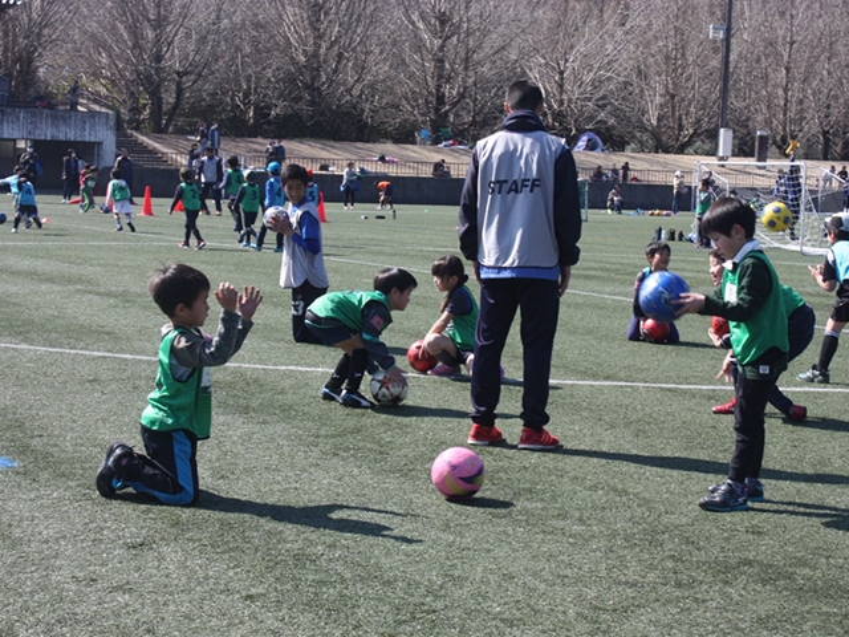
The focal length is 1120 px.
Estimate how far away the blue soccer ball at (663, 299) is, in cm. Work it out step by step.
Opposite edges: (672, 271), (652, 318)
Real size: about 26.9 cm
Size in pixels = sqrt((672 - 652)^2 + (318 - 271)^2) = 51 px
Distance = focal length * real size / size in pixels = 1120 * 26.9 / 51 = 590.7 cm
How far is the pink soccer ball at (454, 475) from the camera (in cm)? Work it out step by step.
Opposite edges: (430, 472), (484, 472)
Real size: about 27.3 cm
Size in pixels = 484 - 430 = 54 px
Distance = focal length * real size / size in pixels = 1120 * 27.3 / 54 = 566.2 cm
